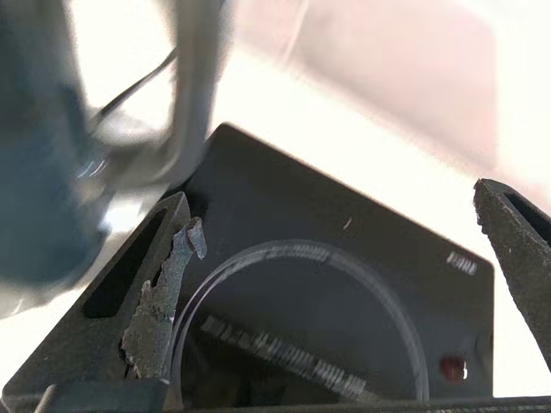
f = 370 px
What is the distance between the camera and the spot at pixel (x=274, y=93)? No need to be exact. 0.34 metres
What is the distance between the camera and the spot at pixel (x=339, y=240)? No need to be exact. 0.29 metres
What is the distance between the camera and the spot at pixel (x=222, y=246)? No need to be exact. 0.26 metres
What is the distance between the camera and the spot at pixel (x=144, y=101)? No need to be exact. 0.30 metres
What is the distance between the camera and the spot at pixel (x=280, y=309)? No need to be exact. 0.25 metres
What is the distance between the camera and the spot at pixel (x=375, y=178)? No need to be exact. 0.33 metres
